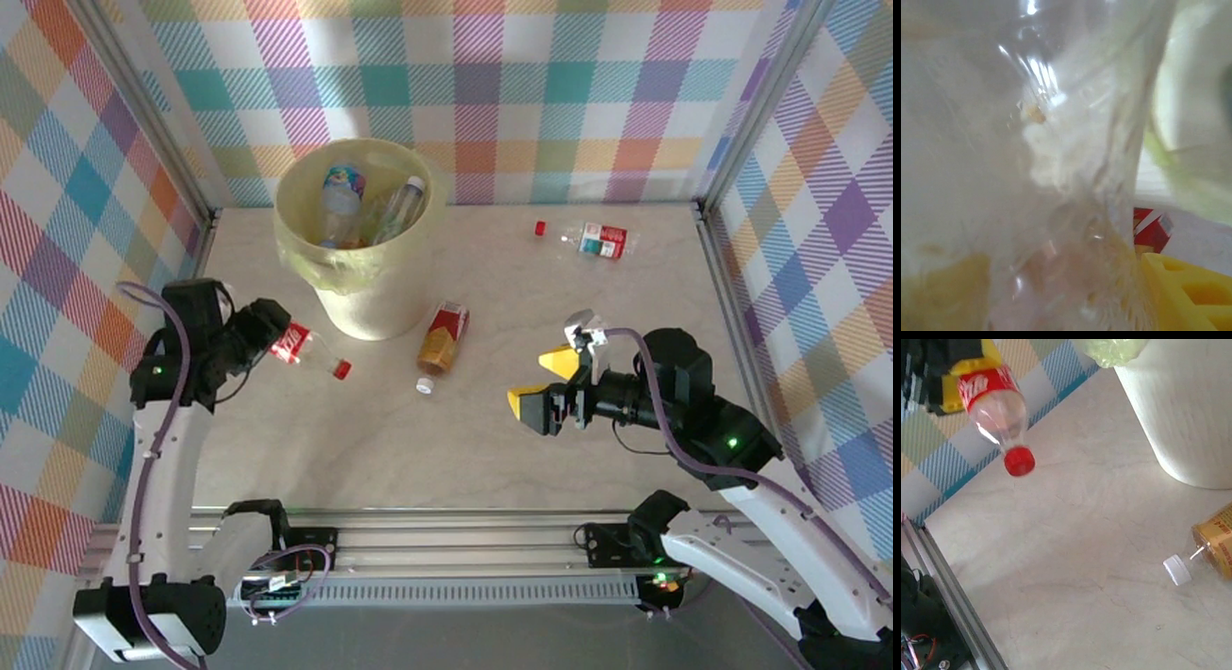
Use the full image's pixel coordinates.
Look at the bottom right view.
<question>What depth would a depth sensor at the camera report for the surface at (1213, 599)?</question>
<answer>15.4 in</answer>
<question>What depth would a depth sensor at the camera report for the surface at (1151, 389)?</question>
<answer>15.7 in</answer>
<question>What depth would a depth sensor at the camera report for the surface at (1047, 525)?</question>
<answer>22.7 in</answer>
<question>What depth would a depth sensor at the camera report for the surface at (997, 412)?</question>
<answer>14.8 in</answer>
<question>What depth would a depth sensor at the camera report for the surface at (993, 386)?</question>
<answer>14.8 in</answer>
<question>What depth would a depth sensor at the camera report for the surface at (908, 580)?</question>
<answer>18.2 in</answer>
